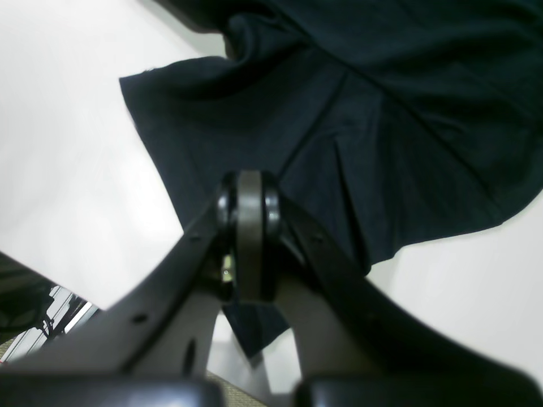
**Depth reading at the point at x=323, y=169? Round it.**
9 inches.

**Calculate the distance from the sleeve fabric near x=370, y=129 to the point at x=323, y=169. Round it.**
2 inches.

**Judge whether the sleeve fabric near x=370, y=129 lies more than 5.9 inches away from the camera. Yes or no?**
Yes.

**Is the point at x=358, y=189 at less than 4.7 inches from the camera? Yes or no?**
No.

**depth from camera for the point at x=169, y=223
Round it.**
8 inches.

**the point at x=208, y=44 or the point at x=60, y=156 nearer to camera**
The point at x=60, y=156.

